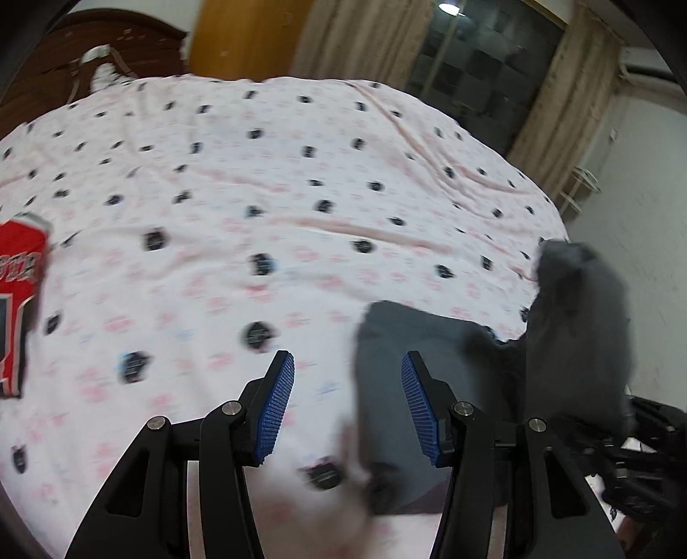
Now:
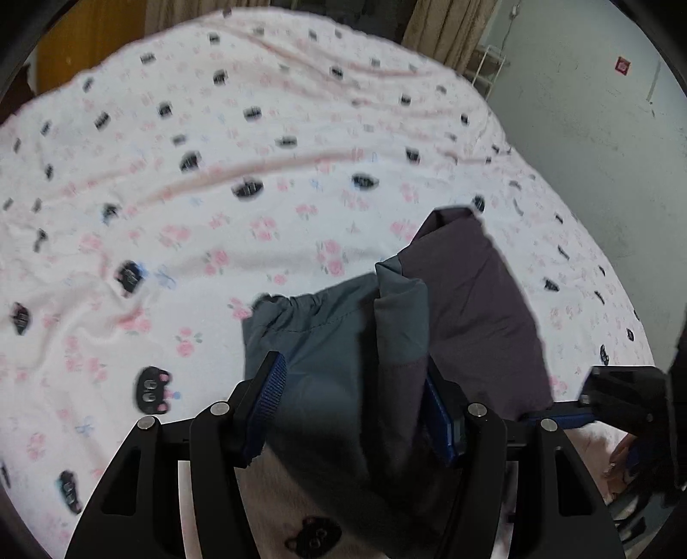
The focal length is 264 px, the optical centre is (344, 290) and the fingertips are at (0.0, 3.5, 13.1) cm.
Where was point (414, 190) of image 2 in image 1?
[477, 290]
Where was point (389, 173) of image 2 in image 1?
[463, 272]
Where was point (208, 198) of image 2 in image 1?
[333, 239]
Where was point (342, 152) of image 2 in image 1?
[436, 244]
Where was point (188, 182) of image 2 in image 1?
[321, 221]
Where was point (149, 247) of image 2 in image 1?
[283, 252]
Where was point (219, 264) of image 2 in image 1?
[333, 286]
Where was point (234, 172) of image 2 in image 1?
[355, 229]
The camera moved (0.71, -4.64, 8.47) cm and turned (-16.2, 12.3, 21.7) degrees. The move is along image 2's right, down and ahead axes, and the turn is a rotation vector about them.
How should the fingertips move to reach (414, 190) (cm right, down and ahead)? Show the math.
In image 1: (477, 290)
Lens distortion: too large to triangulate
Depth: about 29.0 cm
Right of the camera: about 8.3 cm
Down from the camera: about -11.9 cm
Offset = (right, down, depth) - fingertips = (8.3, -11.9, 29.0) - (0.0, 3.5, 13.1) = (8.3, -15.4, 15.9) cm
Between the fingers? no
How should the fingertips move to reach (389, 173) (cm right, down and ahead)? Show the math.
In image 1: (463, 272)
Lens distortion: too large to triangulate
Depth: about 30.3 cm
Right of the camera: about 5.6 cm
Down from the camera: about -14.6 cm
Offset = (right, down, depth) - fingertips = (5.6, -14.6, 30.3) - (0.0, 3.5, 13.1) = (5.6, -18.1, 17.2) cm
Between the fingers? no
